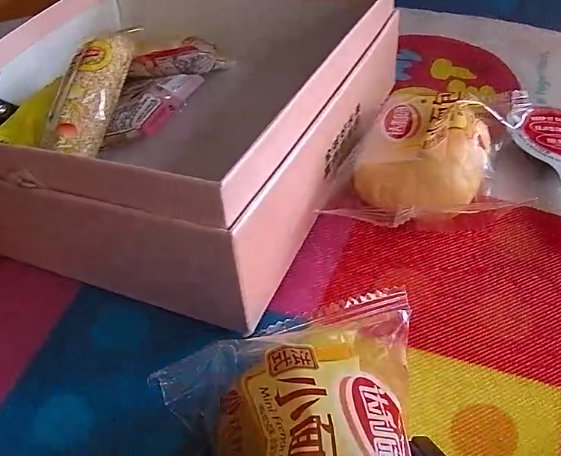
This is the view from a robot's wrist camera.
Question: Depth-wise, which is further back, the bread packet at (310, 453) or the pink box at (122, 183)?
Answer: The pink box

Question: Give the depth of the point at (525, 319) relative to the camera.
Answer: 19.9 cm

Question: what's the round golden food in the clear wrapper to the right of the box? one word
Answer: Bread

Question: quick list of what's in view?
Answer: open box, wrapped snacks, colourful cloth

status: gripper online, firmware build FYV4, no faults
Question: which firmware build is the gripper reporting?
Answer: build FYV4

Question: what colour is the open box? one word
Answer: Pink

